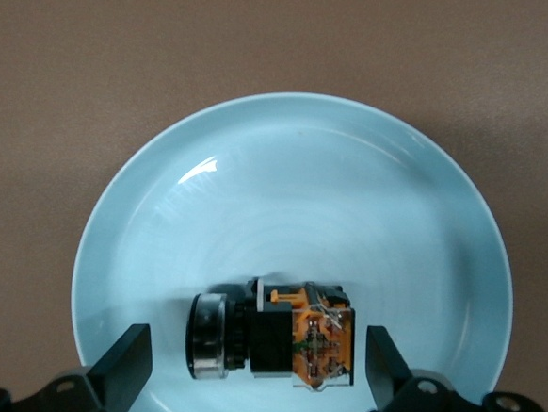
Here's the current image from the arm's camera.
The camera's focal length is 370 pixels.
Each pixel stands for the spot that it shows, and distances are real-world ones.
point-to-point distance the spot at pixel (8,160)–the spot at pixel (441,122):
19.6 centimeters
the spot at pixel (239,239) camera depth:
16.3 centimeters
the spot at pixel (424,196) → the spot at pixel (21,128) length:
18.1 centimeters
the spot at pixel (441,122) camera range:
15.9 centimeters
